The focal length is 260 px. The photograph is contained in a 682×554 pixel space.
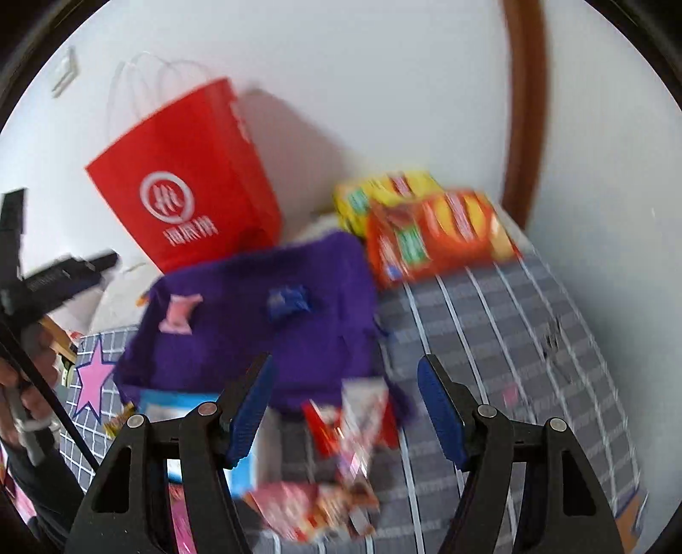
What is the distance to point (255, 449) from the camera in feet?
0.540

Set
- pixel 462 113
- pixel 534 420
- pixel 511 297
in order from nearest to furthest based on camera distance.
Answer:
pixel 534 420, pixel 511 297, pixel 462 113

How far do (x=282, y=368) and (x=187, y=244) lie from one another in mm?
248

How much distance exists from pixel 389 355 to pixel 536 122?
1.545 ft

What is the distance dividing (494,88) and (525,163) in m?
0.156

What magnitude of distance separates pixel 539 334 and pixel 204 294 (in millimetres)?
449

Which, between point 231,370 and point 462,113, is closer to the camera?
point 231,370

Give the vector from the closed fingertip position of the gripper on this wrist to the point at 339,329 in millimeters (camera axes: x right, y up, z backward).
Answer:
(-9, -5, -149)

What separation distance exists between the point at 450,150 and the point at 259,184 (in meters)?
0.337

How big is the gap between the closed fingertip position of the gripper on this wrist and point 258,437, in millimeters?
114

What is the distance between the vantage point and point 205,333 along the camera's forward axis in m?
0.311

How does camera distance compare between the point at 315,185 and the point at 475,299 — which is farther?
the point at 315,185

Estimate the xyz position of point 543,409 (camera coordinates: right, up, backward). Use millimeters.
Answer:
(190, -115, -181)

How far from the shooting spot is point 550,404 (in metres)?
0.181

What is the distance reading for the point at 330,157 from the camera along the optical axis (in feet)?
1.302

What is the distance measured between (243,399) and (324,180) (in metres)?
0.419

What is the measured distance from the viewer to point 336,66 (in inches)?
11.03

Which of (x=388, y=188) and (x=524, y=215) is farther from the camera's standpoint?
(x=524, y=215)

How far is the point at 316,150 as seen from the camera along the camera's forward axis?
1.258 feet

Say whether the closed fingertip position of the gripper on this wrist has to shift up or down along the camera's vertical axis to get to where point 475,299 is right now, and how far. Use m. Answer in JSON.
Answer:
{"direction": "up", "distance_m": 0.026}

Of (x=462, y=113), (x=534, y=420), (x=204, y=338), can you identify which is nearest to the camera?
(x=534, y=420)

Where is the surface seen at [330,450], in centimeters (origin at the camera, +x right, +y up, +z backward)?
(-1.4, -13.8, -19.6)

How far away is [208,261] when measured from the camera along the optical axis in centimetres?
37.6

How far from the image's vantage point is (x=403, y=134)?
37.7cm

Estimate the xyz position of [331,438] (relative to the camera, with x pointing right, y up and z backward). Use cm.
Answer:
(-1.2, -12.4, -19.4)

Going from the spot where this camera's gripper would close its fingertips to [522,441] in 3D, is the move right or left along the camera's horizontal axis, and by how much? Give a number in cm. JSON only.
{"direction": "right", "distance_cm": 5.2}

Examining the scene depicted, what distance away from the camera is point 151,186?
10.11 inches
